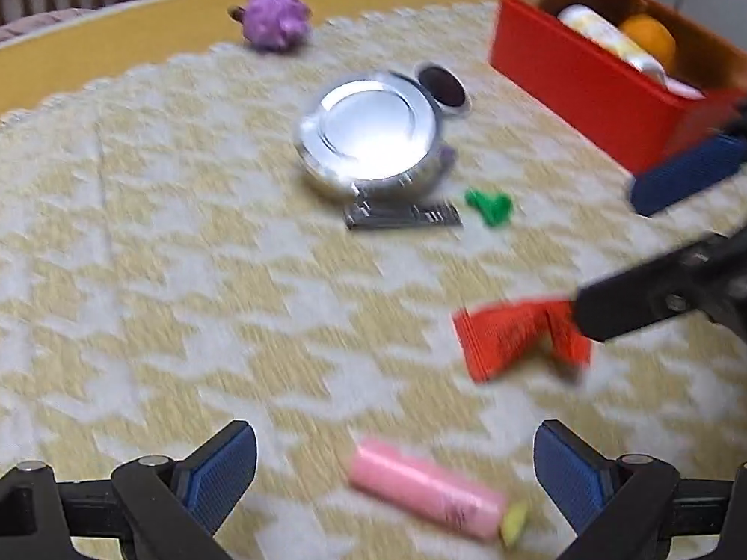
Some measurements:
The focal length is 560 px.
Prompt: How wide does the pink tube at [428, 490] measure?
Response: 1.9 centimeters

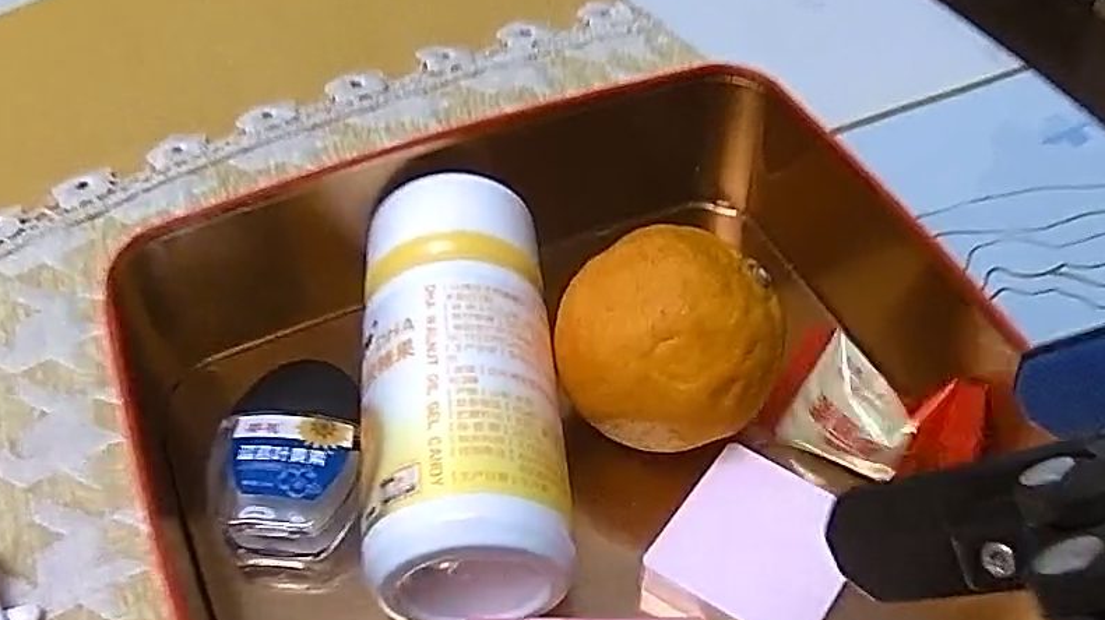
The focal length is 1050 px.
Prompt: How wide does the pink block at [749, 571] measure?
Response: 4.2 centimeters

